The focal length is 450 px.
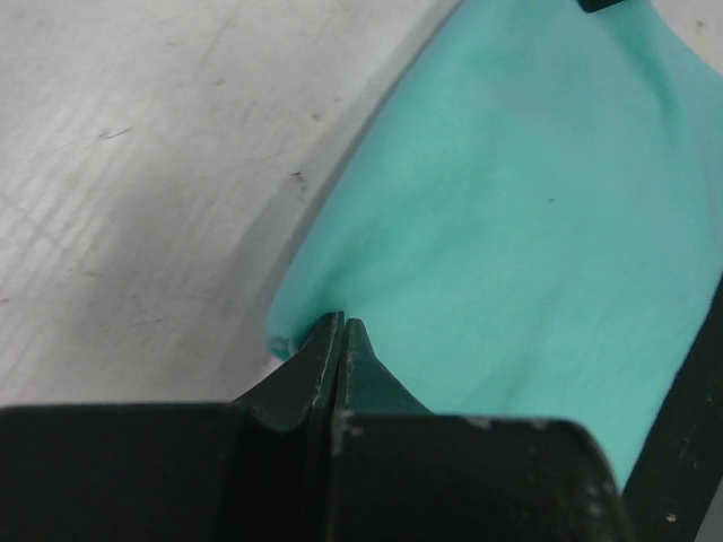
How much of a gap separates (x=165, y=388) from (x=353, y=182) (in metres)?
0.101

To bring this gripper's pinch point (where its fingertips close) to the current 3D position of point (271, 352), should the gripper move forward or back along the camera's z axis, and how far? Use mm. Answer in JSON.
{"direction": "forward", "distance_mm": 24}

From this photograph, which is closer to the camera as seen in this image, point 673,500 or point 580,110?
point 580,110

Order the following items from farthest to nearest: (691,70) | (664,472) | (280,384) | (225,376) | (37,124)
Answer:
(664,472) → (691,70) → (225,376) → (37,124) → (280,384)

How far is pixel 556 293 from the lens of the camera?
20.8cm

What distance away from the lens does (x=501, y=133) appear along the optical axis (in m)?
0.187

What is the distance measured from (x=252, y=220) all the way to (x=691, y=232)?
9.16 inches

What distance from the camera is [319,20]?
0.163m

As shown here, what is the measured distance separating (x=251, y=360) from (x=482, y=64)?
0.495 ft

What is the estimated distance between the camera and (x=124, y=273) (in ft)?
0.485

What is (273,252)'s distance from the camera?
16.8 centimetres

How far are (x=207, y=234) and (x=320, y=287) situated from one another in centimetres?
4.4

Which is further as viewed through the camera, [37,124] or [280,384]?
[37,124]

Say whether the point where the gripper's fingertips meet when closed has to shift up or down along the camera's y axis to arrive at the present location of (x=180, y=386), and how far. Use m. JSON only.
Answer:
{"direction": "down", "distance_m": 0.023}

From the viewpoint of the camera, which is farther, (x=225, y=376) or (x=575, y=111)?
(x=575, y=111)

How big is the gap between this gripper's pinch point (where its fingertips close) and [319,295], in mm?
17

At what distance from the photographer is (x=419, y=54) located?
0.182 metres

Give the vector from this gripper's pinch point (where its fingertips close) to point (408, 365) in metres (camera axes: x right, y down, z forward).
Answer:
(0.025, 0.020, 0.034)

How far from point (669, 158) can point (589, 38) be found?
0.249 feet

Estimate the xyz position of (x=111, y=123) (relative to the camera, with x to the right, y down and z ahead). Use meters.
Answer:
(-0.079, -0.048, 0.140)

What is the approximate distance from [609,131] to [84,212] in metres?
0.224

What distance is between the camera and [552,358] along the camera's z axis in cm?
20.9

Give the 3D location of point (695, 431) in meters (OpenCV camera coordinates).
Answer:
(0.246, 0.114, 0.322)

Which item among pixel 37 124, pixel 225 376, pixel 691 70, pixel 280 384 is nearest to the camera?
pixel 280 384

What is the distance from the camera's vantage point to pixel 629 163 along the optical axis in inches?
8.51

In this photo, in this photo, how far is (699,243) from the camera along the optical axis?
0.242m

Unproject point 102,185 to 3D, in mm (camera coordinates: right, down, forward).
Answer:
(-82, -29, 141)
